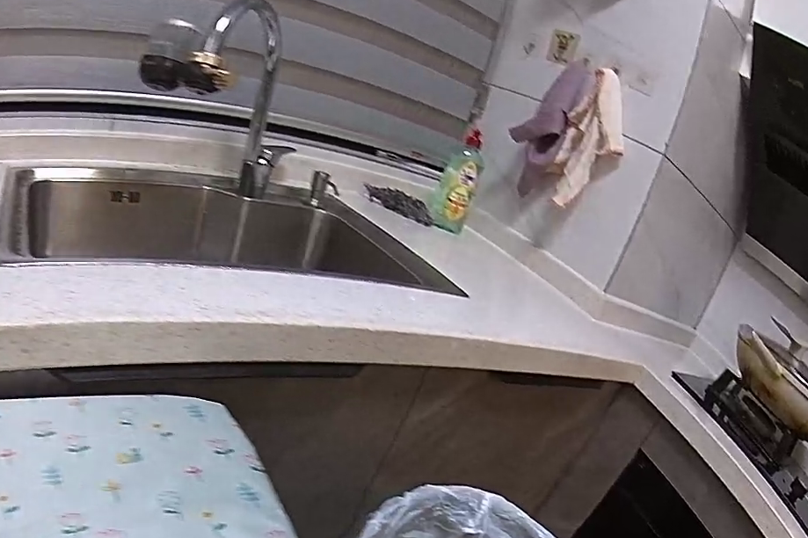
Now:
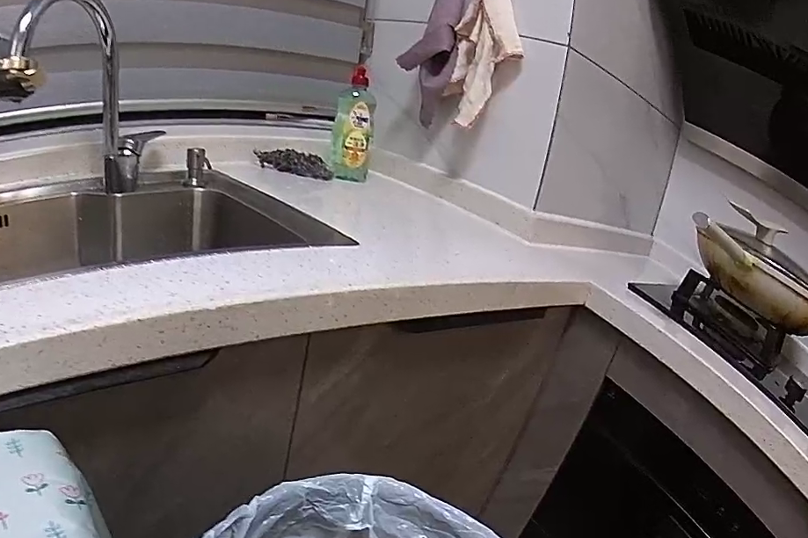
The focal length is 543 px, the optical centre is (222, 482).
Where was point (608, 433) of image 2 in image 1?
[632, 499]
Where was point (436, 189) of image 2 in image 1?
[520, 255]
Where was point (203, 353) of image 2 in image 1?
[354, 366]
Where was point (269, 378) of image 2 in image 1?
[388, 397]
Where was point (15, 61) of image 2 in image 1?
[209, 57]
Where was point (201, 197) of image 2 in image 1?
[321, 218]
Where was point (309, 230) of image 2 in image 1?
[424, 273]
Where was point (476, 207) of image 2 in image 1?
[554, 278]
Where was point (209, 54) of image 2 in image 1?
[342, 85]
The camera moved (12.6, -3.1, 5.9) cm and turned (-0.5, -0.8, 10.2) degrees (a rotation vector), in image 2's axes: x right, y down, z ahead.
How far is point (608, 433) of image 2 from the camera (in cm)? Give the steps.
Same point in image 1: (632, 499)
Lens distortion: too large to triangulate
Estimated depth ~ 68.9 cm
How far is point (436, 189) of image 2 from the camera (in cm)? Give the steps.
Same point in image 1: (520, 255)
Lens distortion: too large to triangulate
Estimated depth ~ 83.1 cm
